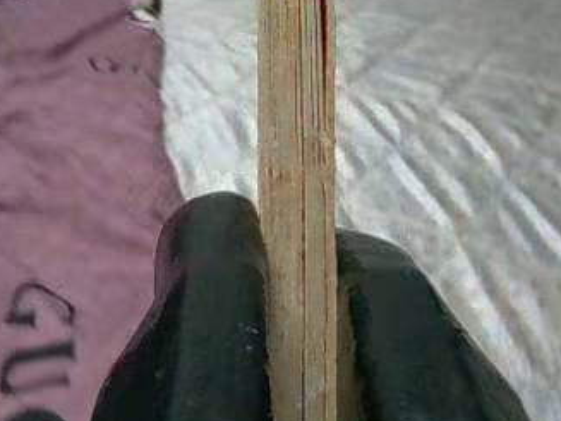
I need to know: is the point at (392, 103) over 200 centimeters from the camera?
No.
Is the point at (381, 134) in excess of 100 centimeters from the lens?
No.
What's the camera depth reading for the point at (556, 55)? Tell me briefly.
Depth: 77.5 centimeters.
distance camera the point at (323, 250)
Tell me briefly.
That's 7.7 centimeters.
